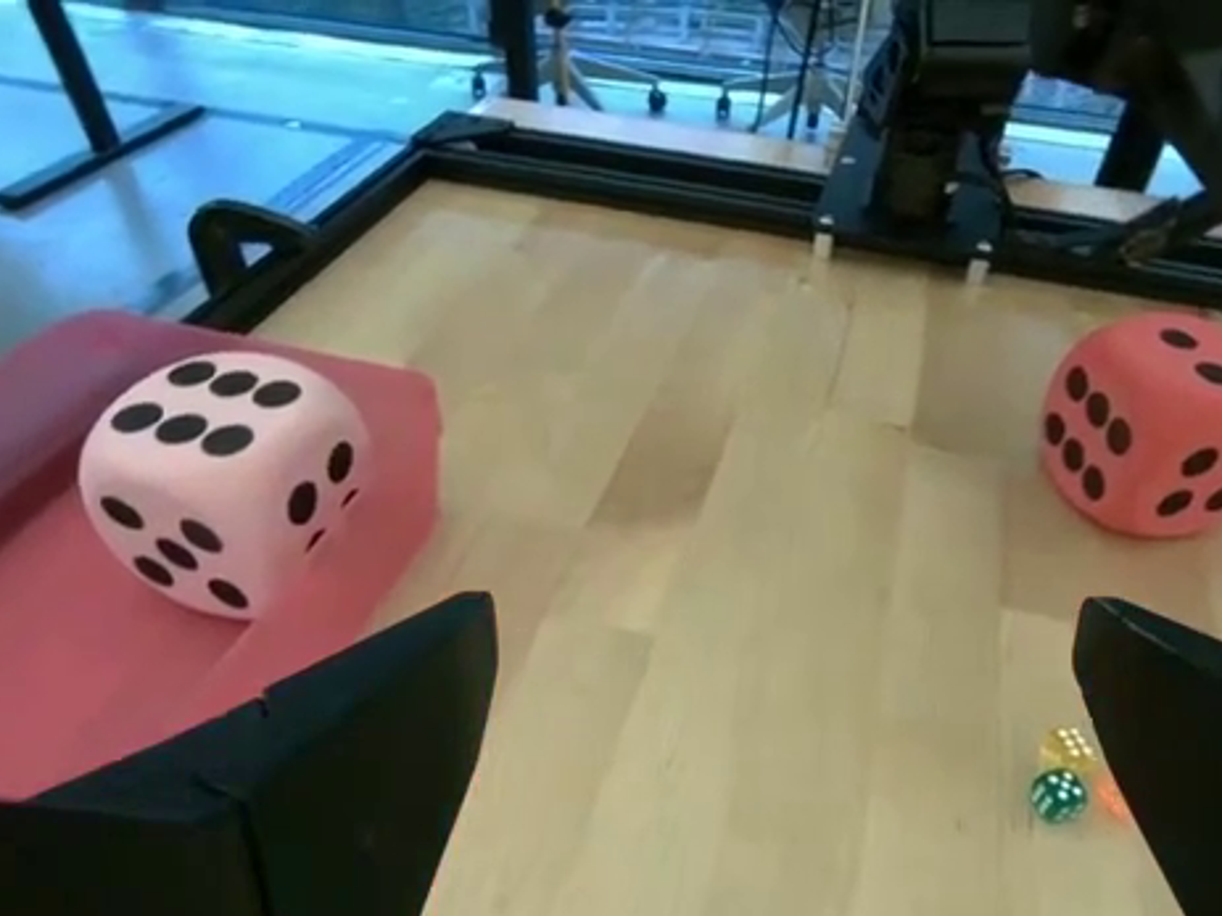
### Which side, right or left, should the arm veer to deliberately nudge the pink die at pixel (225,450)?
left

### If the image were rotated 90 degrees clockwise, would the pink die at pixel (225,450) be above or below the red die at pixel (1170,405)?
above

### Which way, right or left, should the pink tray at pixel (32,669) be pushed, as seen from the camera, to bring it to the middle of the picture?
right

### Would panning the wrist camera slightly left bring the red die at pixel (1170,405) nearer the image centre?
no

